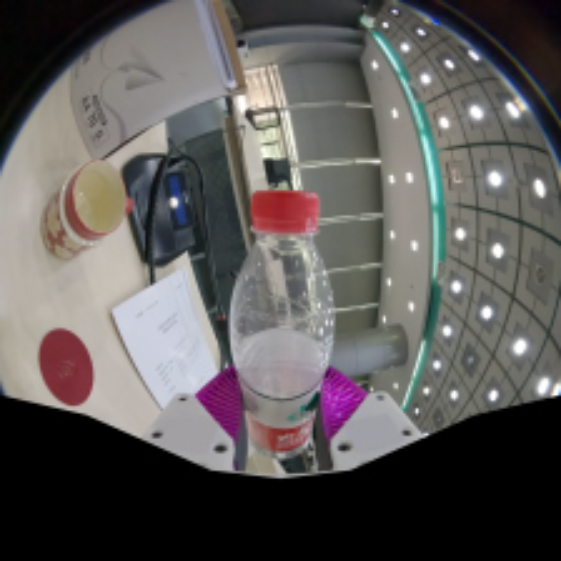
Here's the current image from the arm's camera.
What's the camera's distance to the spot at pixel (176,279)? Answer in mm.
383mm

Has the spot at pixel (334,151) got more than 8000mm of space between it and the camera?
no

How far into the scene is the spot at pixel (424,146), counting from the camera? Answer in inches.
88.6in

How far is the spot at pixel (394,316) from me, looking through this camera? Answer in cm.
481.4cm

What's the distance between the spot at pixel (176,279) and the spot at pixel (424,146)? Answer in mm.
3592mm

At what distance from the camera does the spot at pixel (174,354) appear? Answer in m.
0.345m

